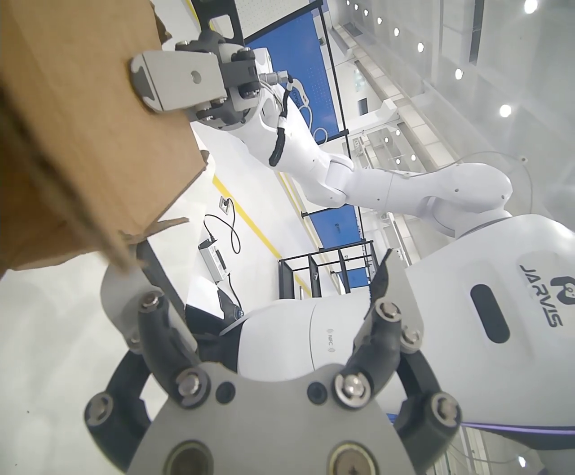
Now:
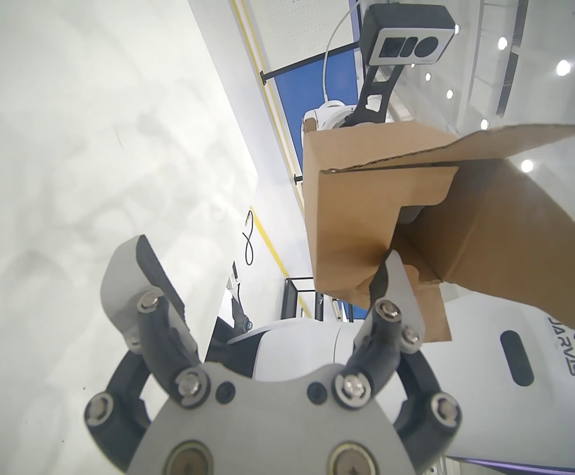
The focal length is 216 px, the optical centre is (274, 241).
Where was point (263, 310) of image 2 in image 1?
[258, 294]
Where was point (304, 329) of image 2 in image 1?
[281, 310]
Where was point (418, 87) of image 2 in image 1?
[388, 43]
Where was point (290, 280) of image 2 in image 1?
[283, 261]
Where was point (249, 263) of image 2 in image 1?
[237, 252]
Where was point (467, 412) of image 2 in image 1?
[443, 375]
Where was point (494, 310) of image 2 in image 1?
[462, 264]
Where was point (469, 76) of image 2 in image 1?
[437, 26]
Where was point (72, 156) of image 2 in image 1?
out of view
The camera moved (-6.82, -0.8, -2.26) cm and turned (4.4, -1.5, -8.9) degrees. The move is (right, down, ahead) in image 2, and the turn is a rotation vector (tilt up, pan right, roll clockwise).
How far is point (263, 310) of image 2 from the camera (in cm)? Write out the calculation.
Match in image 1: (258, 294)
Lens distortion: small
Corrected for the turn = (258, 294) rotated by (-4.4, 1.5, 8.9) degrees = (254, 309)
Parallax in x = 254 - 263 = -9 px, too small to triangulate
Depth ≈ 200.3 cm
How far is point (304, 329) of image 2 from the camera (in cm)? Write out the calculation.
Match in image 1: (281, 310)
Lens distortion: small
Corrected for the turn = (281, 310) rotated by (-4.4, 1.5, 8.9) degrees = (275, 329)
Parallax in x = 275 - 304 = -29 px
Pixels from centre = 275 - 274 = 1 px
Depth = (focal length × move right - pixels from centre × move ahead) / parallax = (216 × (-6.82) - 1 × (-2.26)) / (-29) = (-1473.12 - (-2.26)) / (-29) = -1470.86 / (-29) = 50.7 cm
